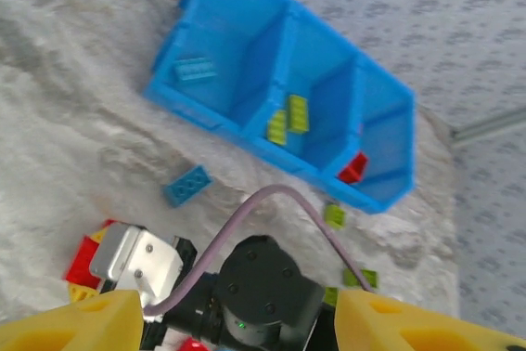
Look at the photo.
With 20 centimetres more along my pointing direction, would I still be short of the blue lego near <193, 181>? Yes or no?
Yes.
does the gripper need to shift right to line up with the blue lego near <193, 181>
Yes or no?
No.
